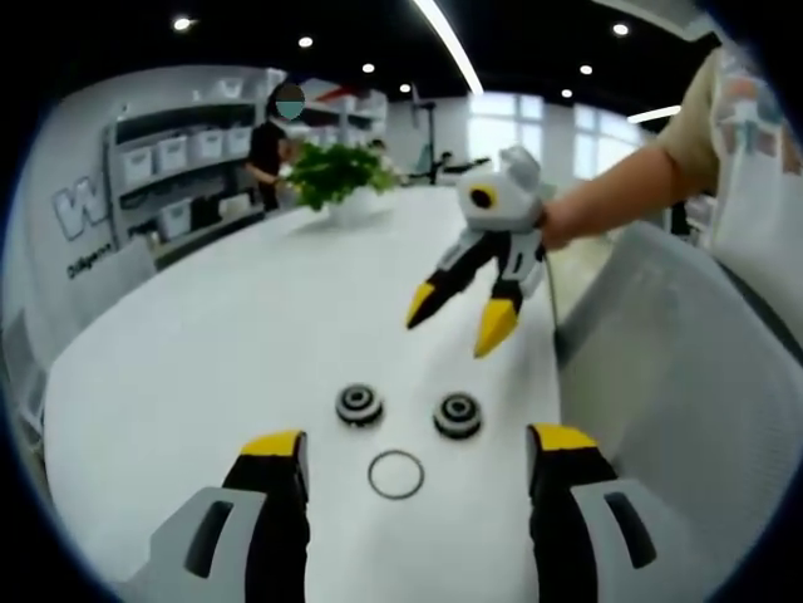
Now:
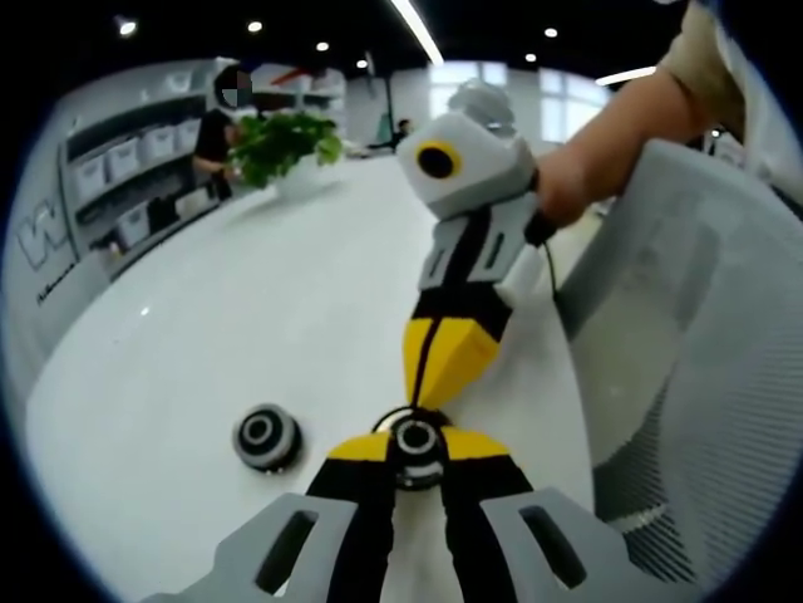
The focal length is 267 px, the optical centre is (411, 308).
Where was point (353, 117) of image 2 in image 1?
[394, 143]
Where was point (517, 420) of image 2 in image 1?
[522, 403]
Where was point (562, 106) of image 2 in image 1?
[594, 142]
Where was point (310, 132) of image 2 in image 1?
[365, 167]
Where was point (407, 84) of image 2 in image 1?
[447, 113]
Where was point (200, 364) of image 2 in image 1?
[289, 355]
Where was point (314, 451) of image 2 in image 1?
[392, 413]
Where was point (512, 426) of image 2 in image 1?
[518, 406]
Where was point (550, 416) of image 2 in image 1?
[543, 403]
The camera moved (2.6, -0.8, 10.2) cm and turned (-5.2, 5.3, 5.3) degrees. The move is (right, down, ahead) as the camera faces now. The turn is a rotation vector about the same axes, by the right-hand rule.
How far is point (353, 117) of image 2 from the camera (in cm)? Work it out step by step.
In image 1: (394, 143)
Lens distortion: too large to triangulate
Depth ≈ 384.1 cm
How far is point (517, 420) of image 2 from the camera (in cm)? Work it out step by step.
In image 1: (522, 403)
Lens distortion: too large to triangulate
Depth ≈ 14.3 cm
